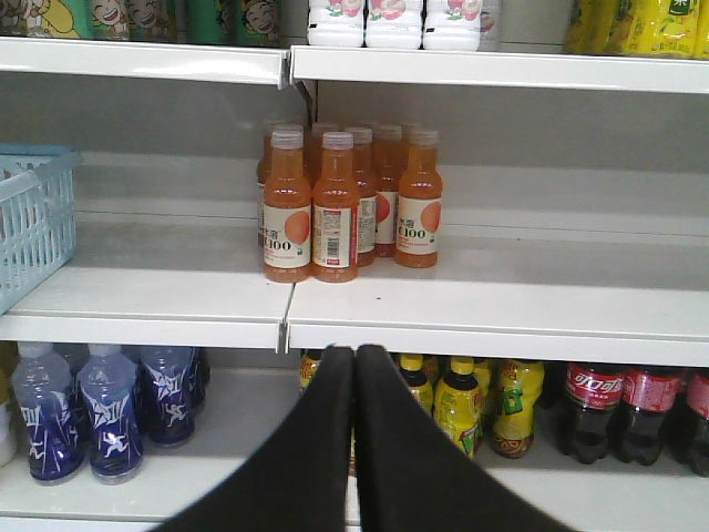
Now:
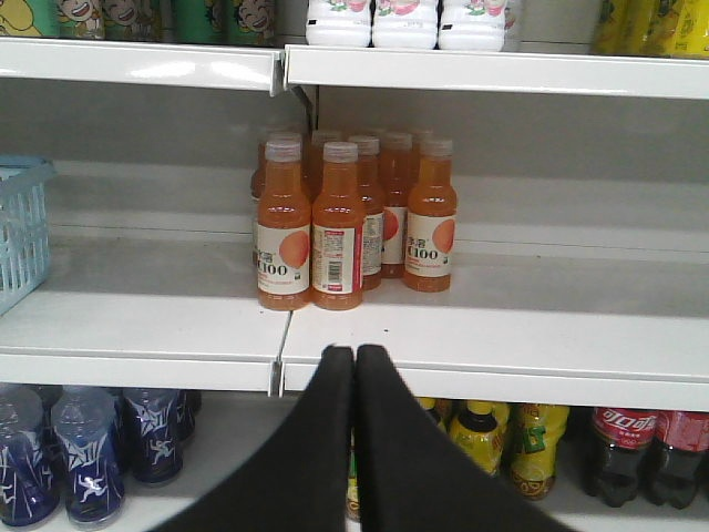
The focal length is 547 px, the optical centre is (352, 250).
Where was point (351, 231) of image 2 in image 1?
[348, 211]
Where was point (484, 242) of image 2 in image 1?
[469, 226]
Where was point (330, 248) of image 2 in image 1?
[329, 226]
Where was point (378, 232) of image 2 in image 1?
[371, 213]
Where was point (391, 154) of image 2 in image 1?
[383, 144]
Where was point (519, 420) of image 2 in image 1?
[499, 385]
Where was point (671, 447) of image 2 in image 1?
[637, 407]
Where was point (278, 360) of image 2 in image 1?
[284, 322]
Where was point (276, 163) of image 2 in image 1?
[281, 150]
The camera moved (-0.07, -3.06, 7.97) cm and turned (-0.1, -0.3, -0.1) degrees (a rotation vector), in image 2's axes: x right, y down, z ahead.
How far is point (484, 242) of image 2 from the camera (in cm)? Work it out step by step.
In image 1: (469, 226)
Lens distortion: small
Corrected for the turn = (469, 226) rotated by (0.1, 0.3, 0.1) degrees = (472, 225)
Shift in y = 225 − 242 = -17 px
Pixels from centre = 225 − 250 = -25 px
Depth = (focal length × move down − pixels from centre × move ahead) ÷ shift = (547 × (-3.06) − (-25) × 7.97) ÷ (-17) = (-1673.82 − (-199.25)) ÷ (-17) = -1474.57 ÷ (-17) = 86.7 cm
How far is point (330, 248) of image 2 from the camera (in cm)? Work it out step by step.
In image 1: (329, 226)
Lens distortion: small
Corrected for the turn = (329, 226) rotated by (0.1, 0.3, 0.1) degrees = (332, 225)
Shift in y = 225 − 248 = -23 px
Pixels from centre = 225 − 250 = -25 px
Depth = (focal length × move down − pixels from centre × move ahead) ÷ shift = (547 × (-3.06) − (-25) × 7.97) ÷ (-23) = (-1673.82 − (-199.25)) ÷ (-23) = -1474.57 ÷ (-23) = 64.1 cm
